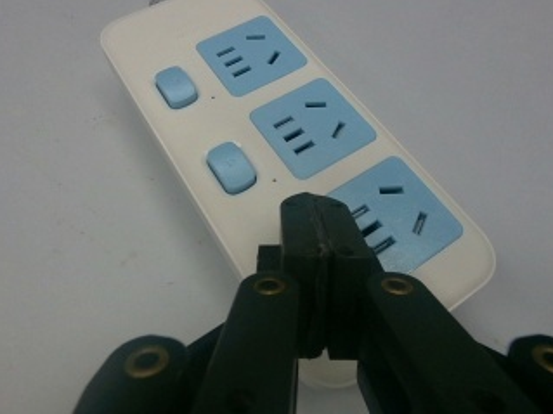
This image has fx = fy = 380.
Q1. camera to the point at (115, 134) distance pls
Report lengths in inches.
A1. 6.6 in.

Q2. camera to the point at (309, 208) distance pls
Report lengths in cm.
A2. 9.2 cm.

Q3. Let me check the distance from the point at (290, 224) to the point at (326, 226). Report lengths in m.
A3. 0.008 m.

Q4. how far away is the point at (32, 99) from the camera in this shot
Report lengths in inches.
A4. 7.0 in.

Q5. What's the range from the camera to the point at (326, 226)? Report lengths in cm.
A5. 8.5 cm.

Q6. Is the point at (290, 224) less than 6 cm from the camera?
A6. No.

